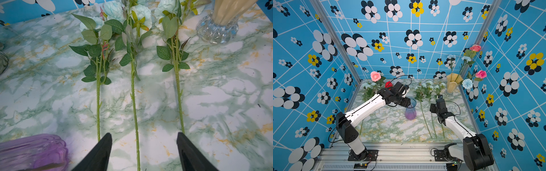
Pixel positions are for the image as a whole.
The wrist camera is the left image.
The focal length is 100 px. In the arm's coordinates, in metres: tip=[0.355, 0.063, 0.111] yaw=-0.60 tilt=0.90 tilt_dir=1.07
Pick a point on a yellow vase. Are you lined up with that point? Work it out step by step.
Yellow vase: at (218, 29)
Where the gripper would land if lowered straight down: (148, 134)
Error right in the picture: about 0.175 m
Error up in the picture: about 0.215 m
Picture right, in the arm's axes = (cos(yaw), sin(yaw)) = (cos(-0.60), sin(-0.60)) = (0.825, -0.565)
Picture up, in the arm's axes = (-sin(yaw), cos(yaw)) = (0.565, 0.825)
Move = error right * picture right + error up * picture up = 0.175 * (0.825, -0.565) + 0.215 * (0.565, 0.825) = (0.266, 0.078) m
Goal = tip + move = (0.355, 0.063) + (0.266, 0.078) = (0.621, 0.141) m
Length of the move = sqrt(0.266^2 + 0.078^2) = 0.277 m
Lined up (within 0.02 m)? 0.277 >= 0.02, so no
